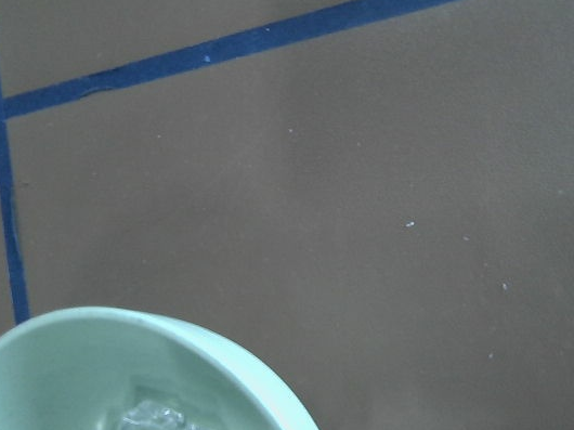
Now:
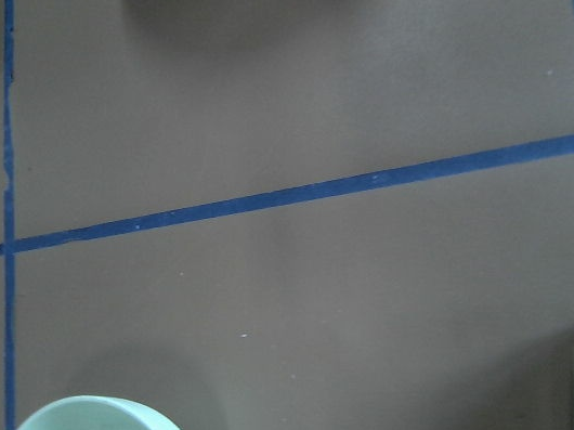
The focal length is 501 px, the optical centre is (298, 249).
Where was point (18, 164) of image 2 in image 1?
out of view
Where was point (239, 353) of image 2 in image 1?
[402, 253]
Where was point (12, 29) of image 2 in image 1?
out of view
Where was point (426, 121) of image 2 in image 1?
out of view
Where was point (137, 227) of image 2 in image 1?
[205, 60]
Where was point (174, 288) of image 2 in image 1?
[280, 155]
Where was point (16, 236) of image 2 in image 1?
[5, 93]
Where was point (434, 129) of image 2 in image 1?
out of view
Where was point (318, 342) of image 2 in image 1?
[549, 228]
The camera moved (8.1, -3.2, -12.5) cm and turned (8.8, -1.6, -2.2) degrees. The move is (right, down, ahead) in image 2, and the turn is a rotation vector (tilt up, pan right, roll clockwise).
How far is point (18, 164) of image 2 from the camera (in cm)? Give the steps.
Same point in image 1: out of view, so can't triangulate
Estimated depth ≈ 38.3 cm
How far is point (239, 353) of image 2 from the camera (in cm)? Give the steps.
Same point in image 1: (402, 253)
Lens distortion: small
With the camera's turn undone = (402, 253) rotated by (-8.8, 1.6, 2.2) degrees = (417, 335)
Shift in x = 417 - 239 = 178 px
Pixels from centre = 417 - 298 = 119 px
Depth = (focal length · move right - pixels from centre · move ahead) / shift = (501 · 8.1 - 119 · (-12.5)) / 178 = (4058.1 - (-1487.5)) / 178 = 5545.6 / 178 = 31.2 cm
